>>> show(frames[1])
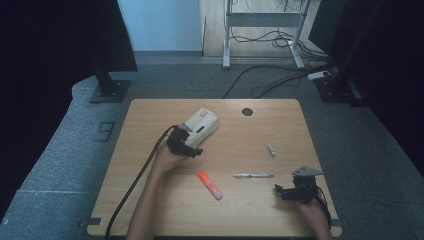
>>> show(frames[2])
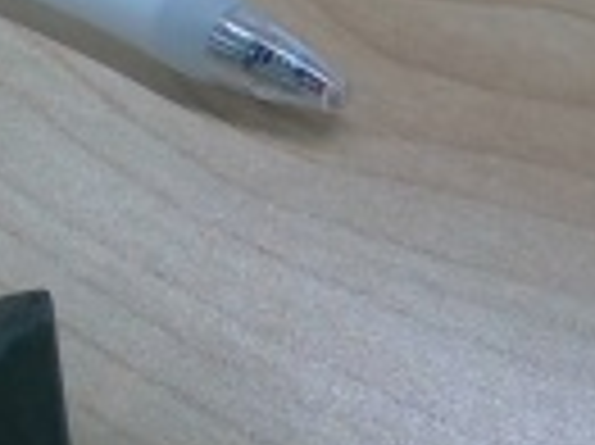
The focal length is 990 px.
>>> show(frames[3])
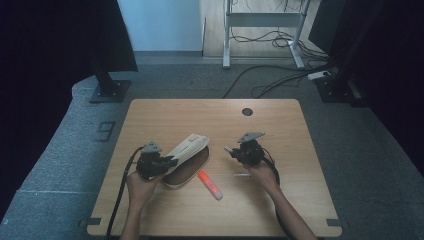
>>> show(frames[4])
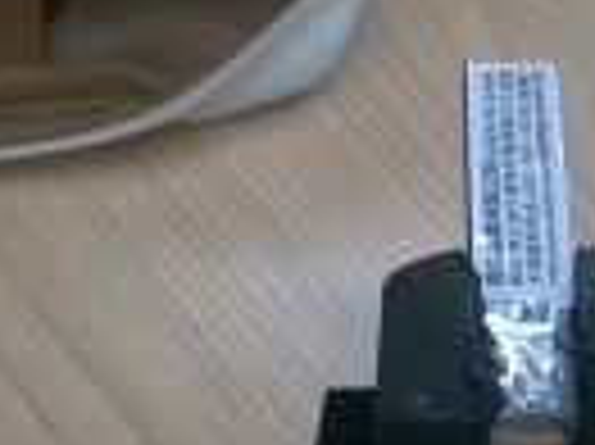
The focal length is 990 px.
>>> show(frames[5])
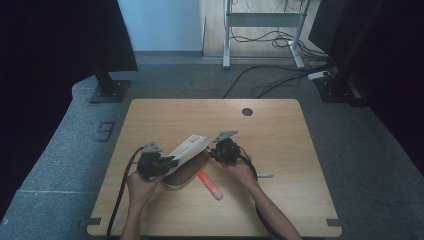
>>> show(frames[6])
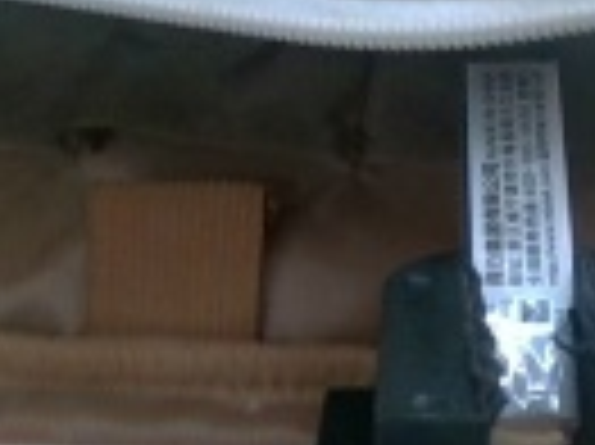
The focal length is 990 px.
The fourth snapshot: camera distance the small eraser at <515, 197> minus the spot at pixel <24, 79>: -0.09 m
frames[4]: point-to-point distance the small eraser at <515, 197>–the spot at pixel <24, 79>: 0.11 m
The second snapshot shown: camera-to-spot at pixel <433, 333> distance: 0.11 m
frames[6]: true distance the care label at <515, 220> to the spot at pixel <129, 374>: 0.06 m
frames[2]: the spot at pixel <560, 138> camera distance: 0.12 m
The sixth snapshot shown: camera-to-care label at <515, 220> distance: 0.10 m
